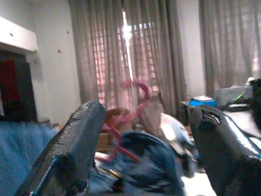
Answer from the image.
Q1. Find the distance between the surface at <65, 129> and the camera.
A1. 69 millimeters

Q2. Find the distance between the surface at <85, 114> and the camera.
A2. 80 millimeters

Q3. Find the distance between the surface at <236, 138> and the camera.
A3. 65 millimeters

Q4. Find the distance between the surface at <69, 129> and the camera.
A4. 68 millimeters

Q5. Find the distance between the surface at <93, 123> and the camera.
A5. 80 millimeters

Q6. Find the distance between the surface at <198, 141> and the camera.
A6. 86 millimeters

